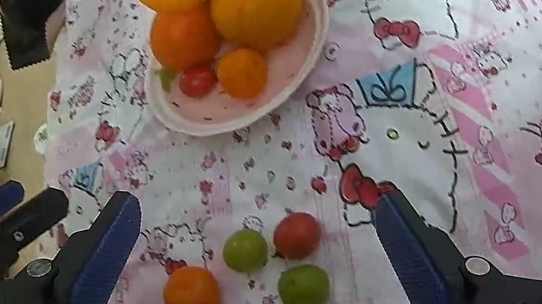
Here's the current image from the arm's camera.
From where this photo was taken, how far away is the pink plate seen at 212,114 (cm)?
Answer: 32.3 cm from the camera.
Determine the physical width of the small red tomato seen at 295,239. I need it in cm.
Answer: Maybe 3.5 cm.
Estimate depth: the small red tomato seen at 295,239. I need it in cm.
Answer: Approximately 22.5 cm.
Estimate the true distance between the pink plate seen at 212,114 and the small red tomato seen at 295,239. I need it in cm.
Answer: Around 14.4 cm, point to point.
